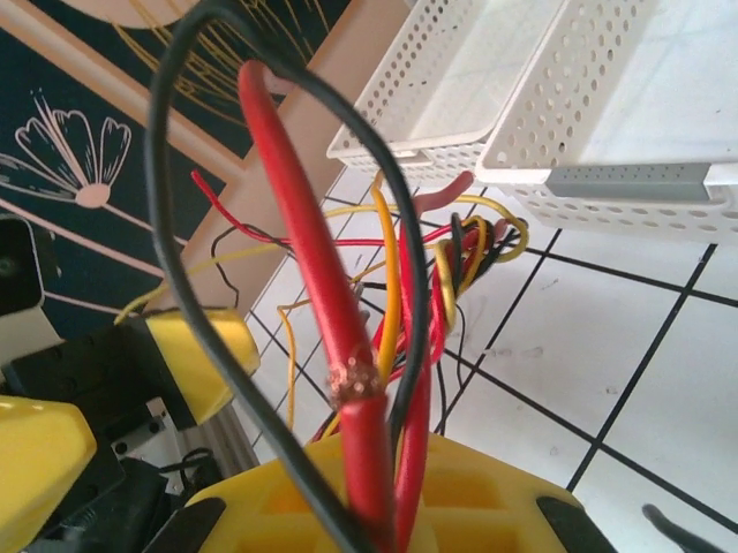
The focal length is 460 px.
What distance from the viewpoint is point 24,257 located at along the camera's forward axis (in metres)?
0.195

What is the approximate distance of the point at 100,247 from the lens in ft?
2.031

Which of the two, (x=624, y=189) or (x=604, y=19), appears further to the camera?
(x=604, y=19)

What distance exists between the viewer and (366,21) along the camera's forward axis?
72.6 cm

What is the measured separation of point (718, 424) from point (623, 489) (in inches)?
2.18

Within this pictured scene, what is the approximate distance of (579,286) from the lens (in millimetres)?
306

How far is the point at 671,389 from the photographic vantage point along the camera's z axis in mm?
237

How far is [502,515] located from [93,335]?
0.703 ft

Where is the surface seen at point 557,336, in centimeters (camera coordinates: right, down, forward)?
(12.4, 3.7, 29.9)

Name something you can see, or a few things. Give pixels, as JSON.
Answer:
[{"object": "cables", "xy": [336, 312]}]

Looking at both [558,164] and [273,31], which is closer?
[558,164]

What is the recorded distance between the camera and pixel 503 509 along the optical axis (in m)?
0.060

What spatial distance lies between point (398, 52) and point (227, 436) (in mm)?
507

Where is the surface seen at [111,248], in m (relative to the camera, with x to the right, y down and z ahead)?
(-0.356, -0.046, 0.625)

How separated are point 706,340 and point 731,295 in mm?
28

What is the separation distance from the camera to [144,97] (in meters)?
0.603

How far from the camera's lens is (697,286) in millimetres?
253

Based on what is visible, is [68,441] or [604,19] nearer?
[68,441]
